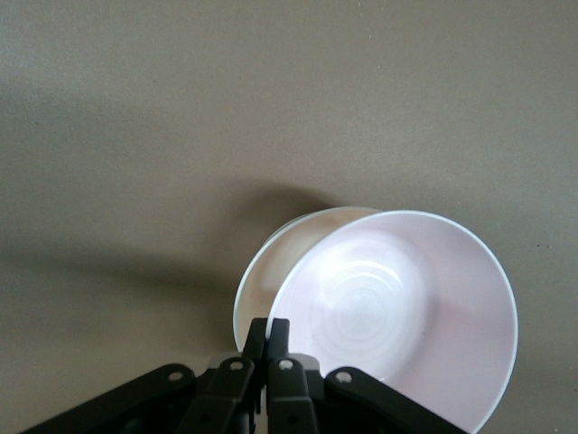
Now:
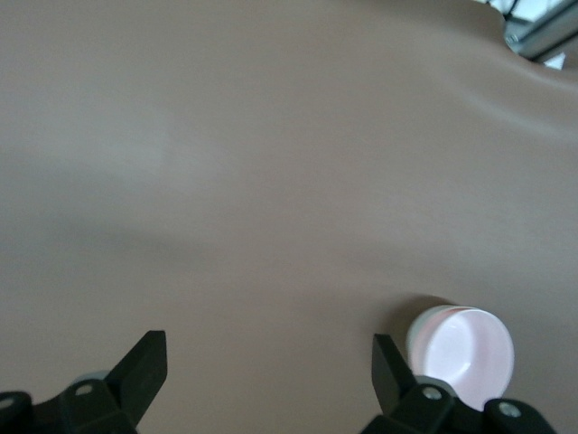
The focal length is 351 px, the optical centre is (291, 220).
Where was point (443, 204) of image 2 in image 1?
out of view
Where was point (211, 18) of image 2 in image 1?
out of view
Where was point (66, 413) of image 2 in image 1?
on the gripper
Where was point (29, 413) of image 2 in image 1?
on the gripper
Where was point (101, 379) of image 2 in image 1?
on the gripper
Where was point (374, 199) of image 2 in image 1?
out of view
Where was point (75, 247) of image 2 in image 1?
out of view
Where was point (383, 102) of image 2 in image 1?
out of view
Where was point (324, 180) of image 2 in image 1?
out of view
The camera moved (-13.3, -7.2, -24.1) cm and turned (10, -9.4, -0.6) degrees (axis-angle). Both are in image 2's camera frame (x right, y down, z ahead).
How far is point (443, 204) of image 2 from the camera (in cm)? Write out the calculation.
In image 1: out of view, so can't triangulate
Estimated depth ≈ 44.4 cm
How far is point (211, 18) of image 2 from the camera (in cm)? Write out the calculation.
In image 1: out of view, so can't triangulate
Estimated depth ≈ 43.1 cm
